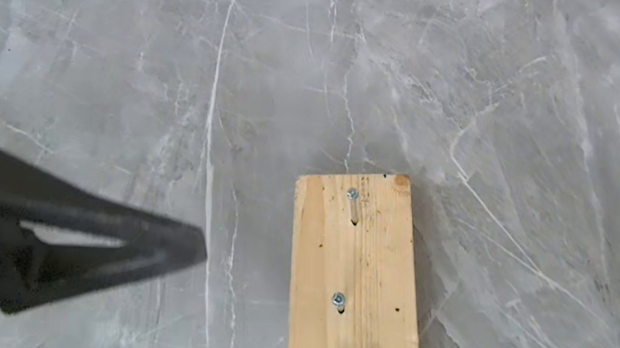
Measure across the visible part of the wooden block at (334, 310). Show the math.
Physical size ~ 7.7 cm
Opposite edges: (289, 312), (416, 308)
Size in the image = sqrt((416 - 289)**2 + (312 - 308)**2) = 127 px
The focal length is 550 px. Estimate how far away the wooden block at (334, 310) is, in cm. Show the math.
Distance from the camera = focal length * physical size / size in the image = 550 * 7.7 / 127 = 33.3 cm
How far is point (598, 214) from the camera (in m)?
0.397
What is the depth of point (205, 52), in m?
0.465
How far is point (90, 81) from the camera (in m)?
0.456
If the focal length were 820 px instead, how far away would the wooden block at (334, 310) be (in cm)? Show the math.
Distance from the camera = focal length * physical size / size in the image = 820 * 7.7 / 127 = 49.7 cm
